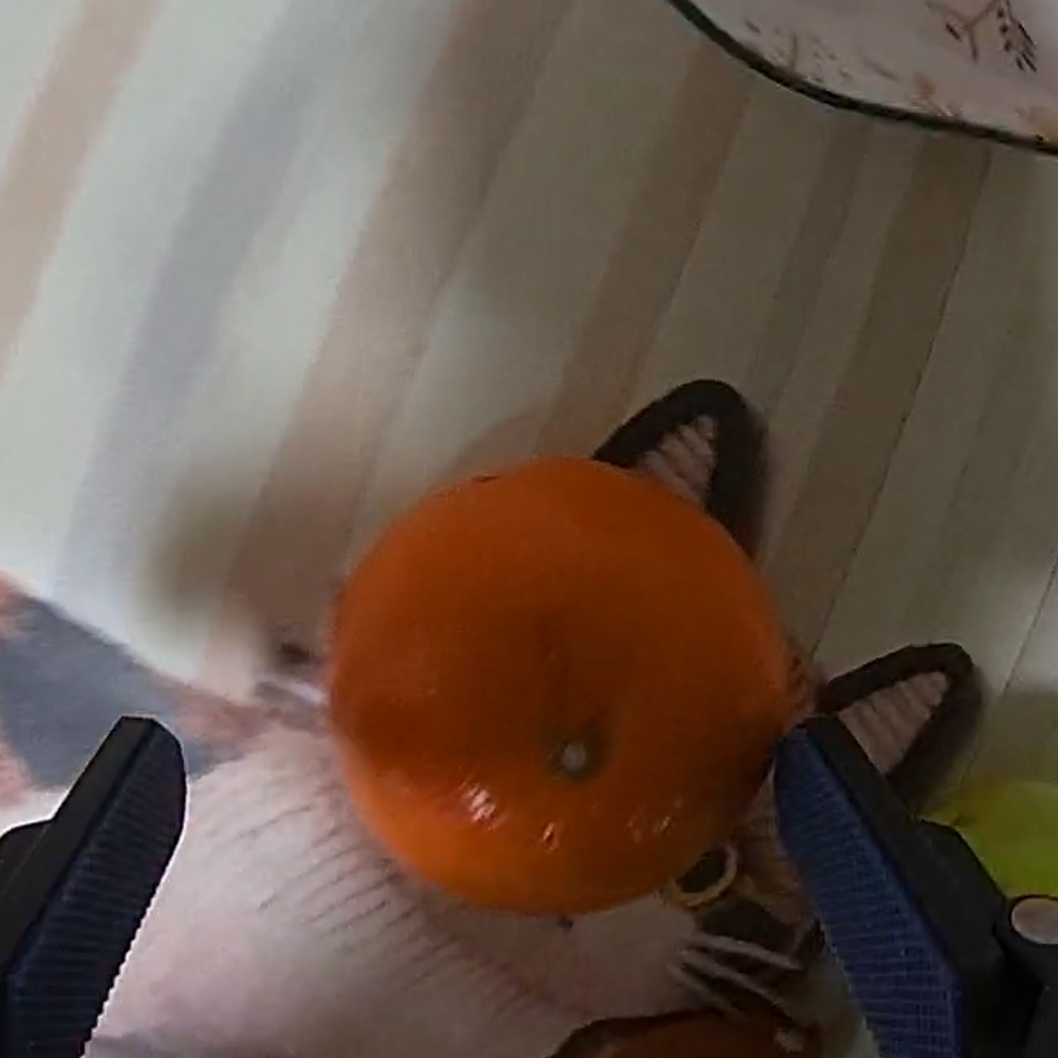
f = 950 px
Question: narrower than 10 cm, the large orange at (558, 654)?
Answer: Yes.

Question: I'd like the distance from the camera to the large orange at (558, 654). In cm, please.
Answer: 10.9 cm.

